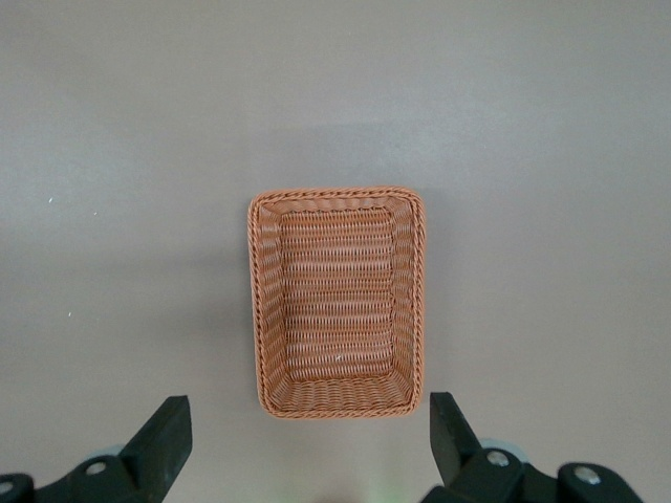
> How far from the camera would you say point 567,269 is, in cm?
About 61.6 cm.
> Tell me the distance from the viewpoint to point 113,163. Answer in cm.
About 60.4 cm.
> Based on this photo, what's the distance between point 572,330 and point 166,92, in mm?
About 715 mm.
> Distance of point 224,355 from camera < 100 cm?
Yes.
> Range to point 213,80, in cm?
About 58.3 cm.
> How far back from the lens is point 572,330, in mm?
About 631 mm.
